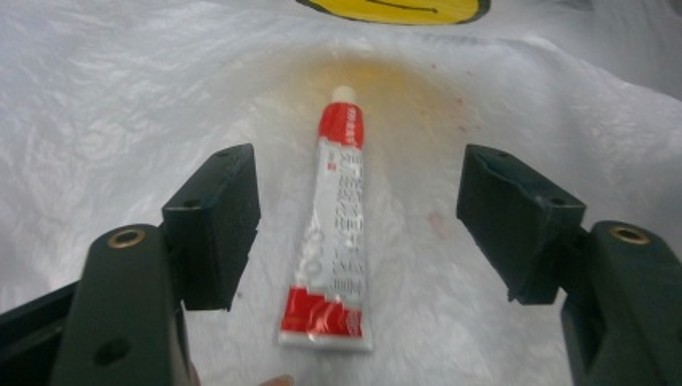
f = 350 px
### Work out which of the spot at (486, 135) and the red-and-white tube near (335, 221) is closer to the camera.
The red-and-white tube near (335, 221).

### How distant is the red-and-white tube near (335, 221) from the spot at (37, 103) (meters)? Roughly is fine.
0.16 meters.

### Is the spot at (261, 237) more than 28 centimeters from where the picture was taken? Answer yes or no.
No.

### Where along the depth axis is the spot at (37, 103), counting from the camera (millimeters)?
169 millimeters.

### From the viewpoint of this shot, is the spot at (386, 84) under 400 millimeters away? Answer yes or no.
Yes.

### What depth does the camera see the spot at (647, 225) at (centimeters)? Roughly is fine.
18 centimeters.

